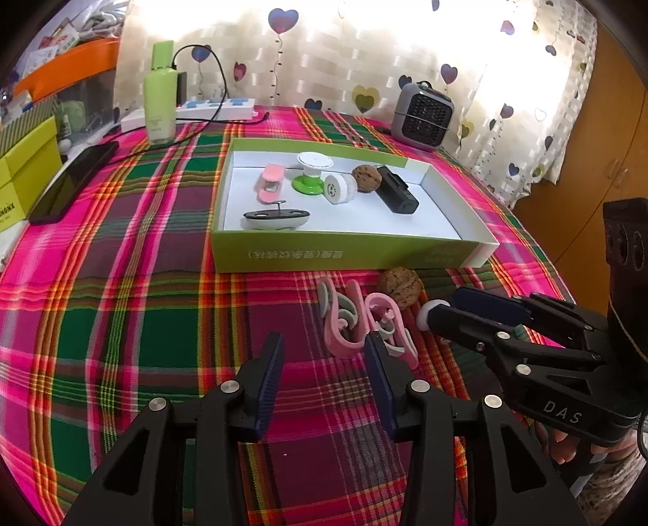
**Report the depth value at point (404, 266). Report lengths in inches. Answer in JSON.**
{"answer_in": 7.3}

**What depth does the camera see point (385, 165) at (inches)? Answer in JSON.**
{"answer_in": 10.5}

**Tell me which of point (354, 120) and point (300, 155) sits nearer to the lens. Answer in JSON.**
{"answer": "point (300, 155)"}

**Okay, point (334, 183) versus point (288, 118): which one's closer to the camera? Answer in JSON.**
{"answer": "point (334, 183)"}

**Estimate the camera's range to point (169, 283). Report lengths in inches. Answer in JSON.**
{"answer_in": 5.4}

